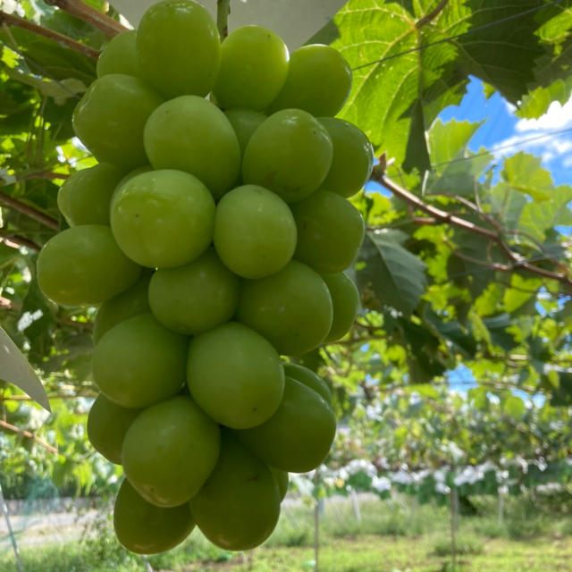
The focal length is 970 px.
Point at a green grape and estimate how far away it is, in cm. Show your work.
Location: (237, 500)
Edge pixels: (235, 437), (235, 550)
Size in the image = 550 - 437 = 113 px
Real size ≈ 3.1 cm
Depth = focal length * real size / size in the image = 970 * 3.1 / 113 = 26.6 cm
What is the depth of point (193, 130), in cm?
27.1
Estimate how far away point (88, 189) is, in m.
0.287
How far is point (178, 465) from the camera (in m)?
0.256
